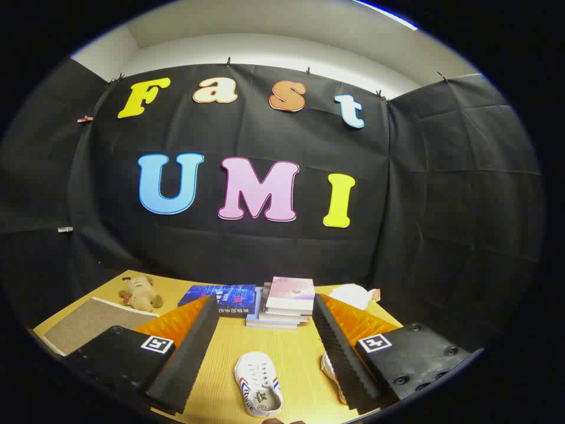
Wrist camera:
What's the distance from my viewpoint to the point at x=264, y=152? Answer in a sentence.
I'd estimate 889 mm.
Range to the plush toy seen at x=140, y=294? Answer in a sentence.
The depth is 482 mm.
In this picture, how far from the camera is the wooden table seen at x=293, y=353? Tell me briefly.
Depth: 386 mm.
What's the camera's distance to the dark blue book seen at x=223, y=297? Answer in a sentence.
The camera is 592 mm from the dark blue book seen at x=223, y=297.
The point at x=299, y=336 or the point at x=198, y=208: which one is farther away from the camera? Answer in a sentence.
The point at x=198, y=208 is further.
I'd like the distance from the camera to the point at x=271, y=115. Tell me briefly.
Looks like 891 mm.
